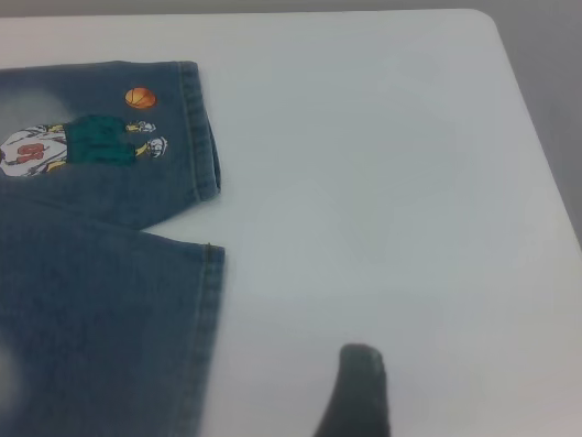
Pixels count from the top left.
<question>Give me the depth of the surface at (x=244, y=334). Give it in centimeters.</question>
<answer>Estimated at 50.2 centimeters.</answer>
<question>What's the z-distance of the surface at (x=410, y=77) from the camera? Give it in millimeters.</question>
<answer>679 millimeters from the camera.</answer>
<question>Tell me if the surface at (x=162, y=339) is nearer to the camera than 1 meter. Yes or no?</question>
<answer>yes</answer>
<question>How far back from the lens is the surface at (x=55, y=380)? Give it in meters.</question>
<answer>About 0.468 meters.</answer>
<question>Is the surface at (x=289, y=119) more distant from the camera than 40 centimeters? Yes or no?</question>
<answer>yes</answer>
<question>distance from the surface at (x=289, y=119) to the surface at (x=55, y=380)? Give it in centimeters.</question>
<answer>Just about 31.5 centimeters.</answer>
